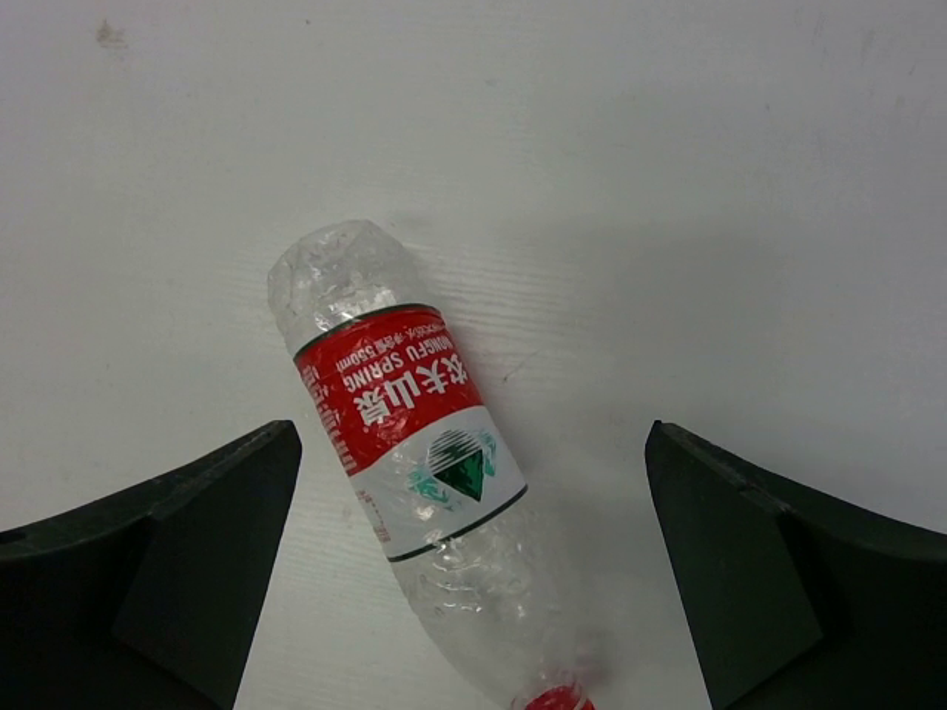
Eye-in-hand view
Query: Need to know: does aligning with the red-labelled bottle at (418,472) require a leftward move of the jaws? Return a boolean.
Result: True
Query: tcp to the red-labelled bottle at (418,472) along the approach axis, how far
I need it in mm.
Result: Roughly 23 mm.
